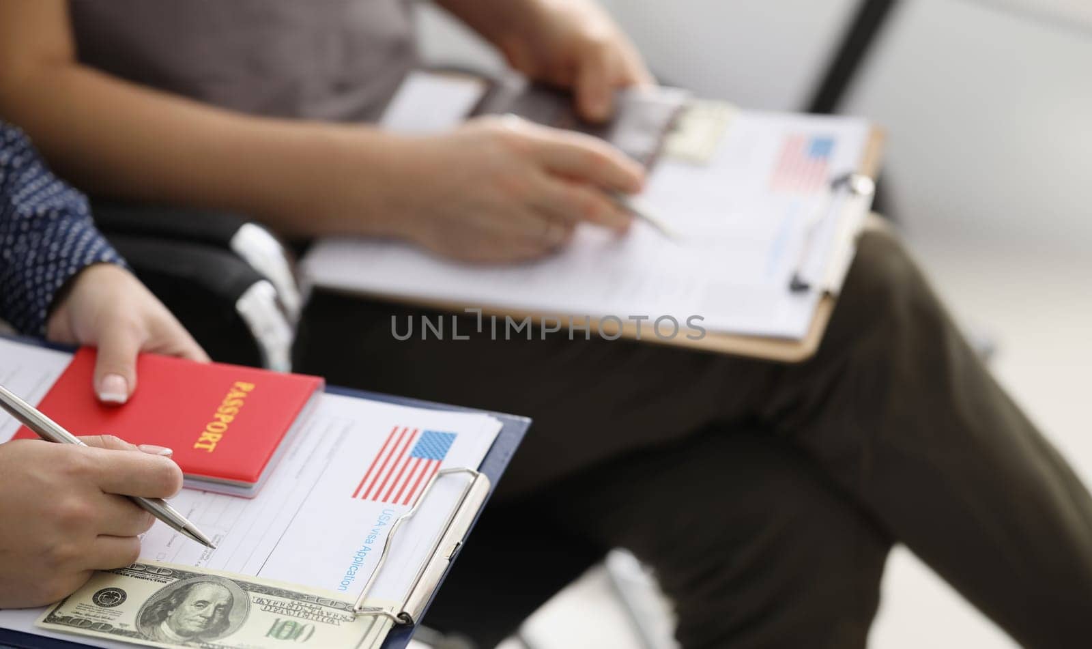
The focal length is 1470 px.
Setting the visa application form at (640, 265) against the hundred dollar bill, the bigger one is the visa application form.
Between the visa application form at (640, 265) and the hundred dollar bill, the one lying at greater depth is the visa application form.
The camera is separated from the wooden clipboard at (682, 341) by 0.79 meters.
